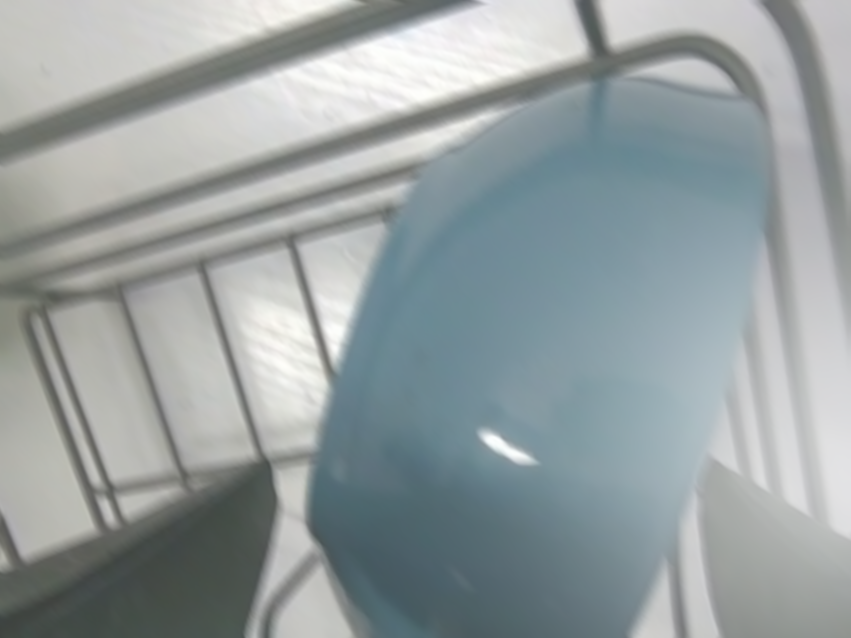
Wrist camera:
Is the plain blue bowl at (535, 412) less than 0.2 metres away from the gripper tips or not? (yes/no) yes
